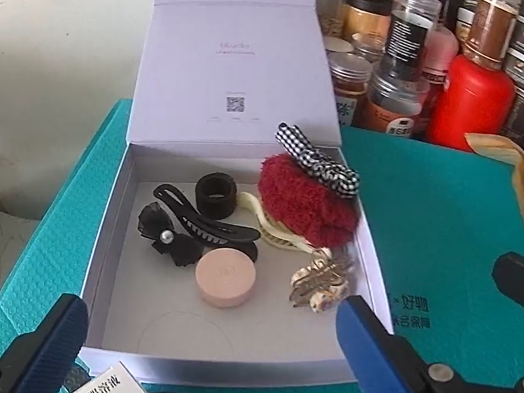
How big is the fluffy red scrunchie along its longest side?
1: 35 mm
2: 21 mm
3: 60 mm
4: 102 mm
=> 4
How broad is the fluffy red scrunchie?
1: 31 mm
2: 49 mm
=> 2
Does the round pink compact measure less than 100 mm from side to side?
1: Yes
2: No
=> 1
